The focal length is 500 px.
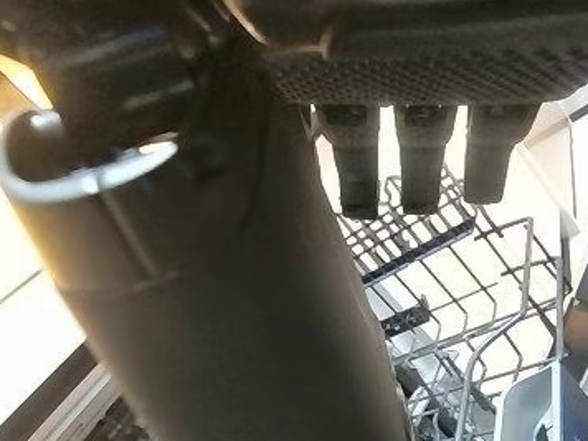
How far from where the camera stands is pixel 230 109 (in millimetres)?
56

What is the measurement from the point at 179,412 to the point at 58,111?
37 mm

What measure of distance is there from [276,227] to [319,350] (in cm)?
1.8

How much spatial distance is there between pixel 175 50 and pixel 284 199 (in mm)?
18

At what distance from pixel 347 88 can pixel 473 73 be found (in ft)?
0.061

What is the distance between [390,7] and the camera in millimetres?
52

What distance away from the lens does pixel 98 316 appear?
0.059 metres

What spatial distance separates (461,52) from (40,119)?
0.152 ft

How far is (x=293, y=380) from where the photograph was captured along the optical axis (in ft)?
0.209

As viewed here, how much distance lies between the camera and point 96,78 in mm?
54

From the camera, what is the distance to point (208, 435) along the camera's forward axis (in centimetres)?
6.4

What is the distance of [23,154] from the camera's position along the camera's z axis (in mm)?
58

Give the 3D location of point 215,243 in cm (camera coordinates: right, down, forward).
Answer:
(-0.8, 0.3, 5.7)

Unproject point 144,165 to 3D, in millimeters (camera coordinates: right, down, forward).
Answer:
(-14, -5, 53)

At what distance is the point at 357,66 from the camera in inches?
2.76

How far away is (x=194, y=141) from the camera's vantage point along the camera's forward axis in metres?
0.054

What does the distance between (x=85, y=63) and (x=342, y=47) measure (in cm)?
2.5

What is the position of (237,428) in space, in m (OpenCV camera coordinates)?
(-0.008, 0.027, 0.064)
